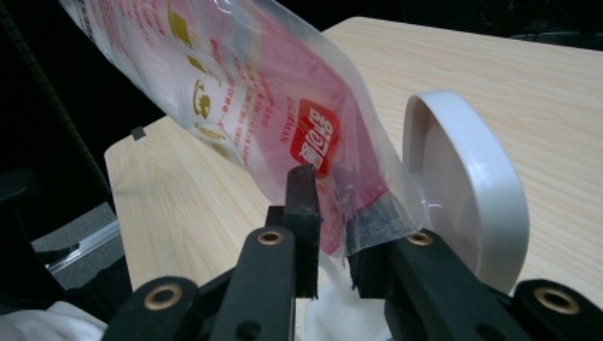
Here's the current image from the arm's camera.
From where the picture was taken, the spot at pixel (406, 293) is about 7.4cm away.
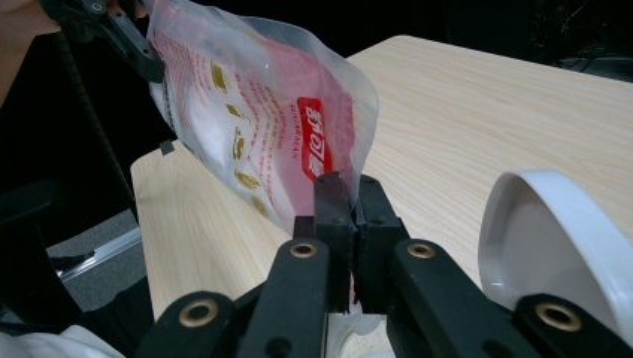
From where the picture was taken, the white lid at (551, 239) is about 10.4cm away.
